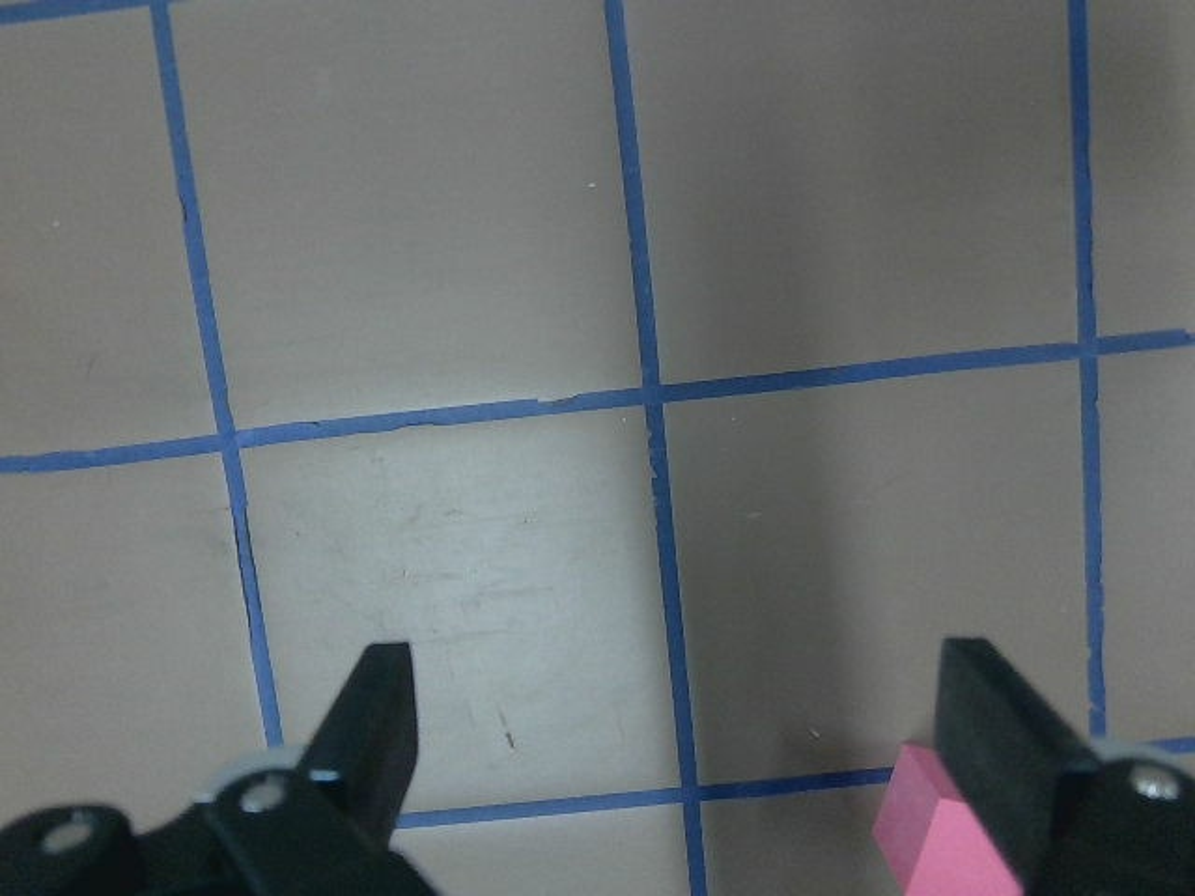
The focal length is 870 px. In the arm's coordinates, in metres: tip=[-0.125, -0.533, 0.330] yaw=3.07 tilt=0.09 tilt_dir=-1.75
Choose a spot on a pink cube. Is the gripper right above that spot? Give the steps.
Pink cube: pixel (953, 850)
Where the gripper would land: (642, 448)
Gap right in the image ≈ 0.154 m
Gap up in the image ≈ -0.202 m
Image right, in the arm's axes = (cos(yaw), sin(yaw)) = (cos(3.07), sin(3.07)) = (-0.997, 0.072)
Image up, in the arm's axes = (-sin(yaw), cos(yaw)) = (-0.072, -0.997)
Move = gap right × image right + gap up × image up = 0.154 × (-0.997, 0.072) + (-0.202) × (-0.072, -0.997) = (-0.139, 0.212) m
Goal = tip + move = (-0.125, -0.533) + (-0.139, 0.212) = (-0.264, -0.321) m
Distance to move = √((-0.139)² + 0.212²) = 0.254 m
Lined up (within 0.02 m)? 0.254 ≥ 0.02, so no
